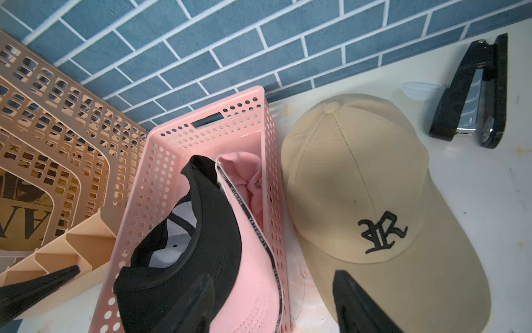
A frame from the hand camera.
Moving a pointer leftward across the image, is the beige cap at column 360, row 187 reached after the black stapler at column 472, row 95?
yes

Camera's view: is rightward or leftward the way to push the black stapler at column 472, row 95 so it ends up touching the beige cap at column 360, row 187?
leftward

